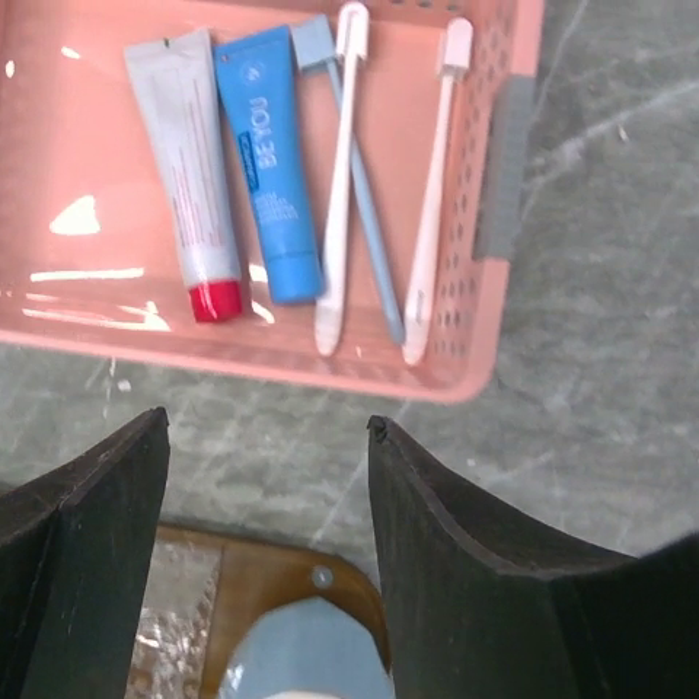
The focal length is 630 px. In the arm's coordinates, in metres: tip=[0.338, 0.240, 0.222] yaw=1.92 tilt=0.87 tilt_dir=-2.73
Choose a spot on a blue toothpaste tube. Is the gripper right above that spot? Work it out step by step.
Blue toothpaste tube: at (257, 57)
Going straight down, the gripper lands at: (298, 389)
Offset right in the picture ≈ -0.026 m
Offset up in the picture ≈ 0.175 m
Picture right, in the arm's axes = (cos(yaw), sin(yaw)) = (cos(1.92), sin(1.92)) = (-0.342, 0.940)
Picture up, in the arm's axes = (-sin(yaw), cos(yaw)) = (-0.940, -0.342)
Move = offset right · picture right + offset up · picture up = -0.026 · (-0.342, 0.940) + 0.175 · (-0.940, -0.342) = (-0.156, -0.084) m
New position = tip + move = (0.338, 0.240) + (-0.156, -0.084) = (0.182, 0.156) m
Length of the move = √((-0.156)² + (-0.084)²) = 0.177 m
Lined up (within 0.02 m)? 0.177 ≥ 0.02, so no
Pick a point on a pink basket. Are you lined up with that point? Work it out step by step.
Pink basket: at (12, 254)
Going straight down, the gripper lands at: (298, 389)
Offset right in the picture ≈ -0.170 m
Offset up in the picture ≈ 0.074 m
Picture right, in the arm's axes = (cos(yaw), sin(yaw)) = (cos(1.92), sin(1.92)) = (-0.342, 0.940)
Picture up, in the arm's axes = (-sin(yaw), cos(yaw)) = (-0.940, -0.342)
Move = offset right · picture right + offset up · picture up = -0.170 · (-0.342, 0.940) + 0.074 · (-0.940, -0.342) = (-0.011, -0.185) m
New position = tip + move = (0.338, 0.240) + (-0.011, -0.185) = (0.327, 0.055) m
Length of the move = √((-0.011)² + (-0.185)²) = 0.185 m
Lined up (within 0.02 m)? 0.185 ≥ 0.02, so no
